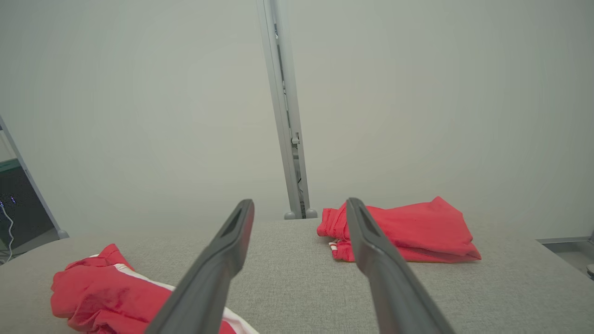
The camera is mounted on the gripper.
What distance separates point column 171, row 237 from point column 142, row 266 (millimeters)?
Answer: 103 mm
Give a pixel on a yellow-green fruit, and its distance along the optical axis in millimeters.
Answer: no yellow-green fruit in this image
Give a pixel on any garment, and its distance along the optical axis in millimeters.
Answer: column 106, row 287, 235 mm
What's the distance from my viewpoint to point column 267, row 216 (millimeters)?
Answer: 794 mm
